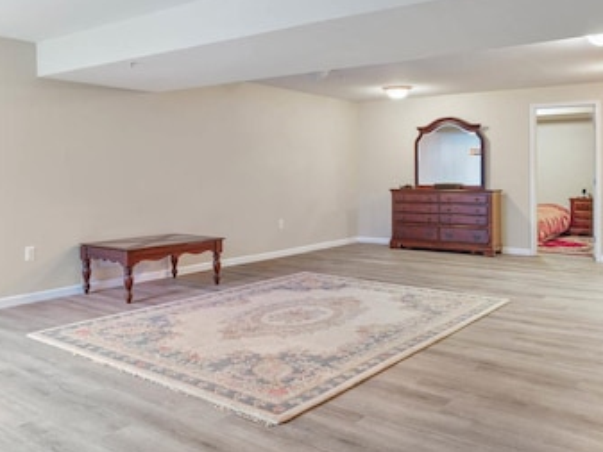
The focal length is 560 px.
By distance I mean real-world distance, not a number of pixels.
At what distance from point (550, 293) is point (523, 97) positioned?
3423 millimetres

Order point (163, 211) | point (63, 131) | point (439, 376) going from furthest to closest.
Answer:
point (163, 211) → point (63, 131) → point (439, 376)

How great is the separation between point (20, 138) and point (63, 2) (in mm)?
1572

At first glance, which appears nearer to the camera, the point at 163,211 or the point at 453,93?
the point at 163,211

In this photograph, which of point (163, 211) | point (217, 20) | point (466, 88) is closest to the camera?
point (217, 20)

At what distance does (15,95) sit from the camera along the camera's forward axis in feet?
15.9

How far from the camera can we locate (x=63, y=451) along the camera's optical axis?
2.36 metres

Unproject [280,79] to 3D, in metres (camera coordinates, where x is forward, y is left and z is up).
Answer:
(6.79, 0.26, 1.81)

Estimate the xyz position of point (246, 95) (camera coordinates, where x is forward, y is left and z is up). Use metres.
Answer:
(7.11, 0.71, 1.69)

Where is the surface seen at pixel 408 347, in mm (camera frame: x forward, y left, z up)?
(3629, -688, -773)

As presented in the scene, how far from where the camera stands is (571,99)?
23.5 ft

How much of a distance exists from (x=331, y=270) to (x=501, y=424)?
3.98m

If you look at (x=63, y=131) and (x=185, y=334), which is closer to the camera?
(x=185, y=334)

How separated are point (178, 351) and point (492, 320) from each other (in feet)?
7.71

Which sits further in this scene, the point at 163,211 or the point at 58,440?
the point at 163,211

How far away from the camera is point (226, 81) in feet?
17.4

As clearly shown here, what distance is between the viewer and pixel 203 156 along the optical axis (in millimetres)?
6609

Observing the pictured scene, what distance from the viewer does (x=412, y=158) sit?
28.3 ft

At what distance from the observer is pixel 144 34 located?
4.17 meters

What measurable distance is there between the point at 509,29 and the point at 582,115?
734 centimetres

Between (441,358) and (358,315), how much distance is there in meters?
1.03

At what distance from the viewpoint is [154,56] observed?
4176 millimetres

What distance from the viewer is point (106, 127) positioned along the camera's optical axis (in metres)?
5.59
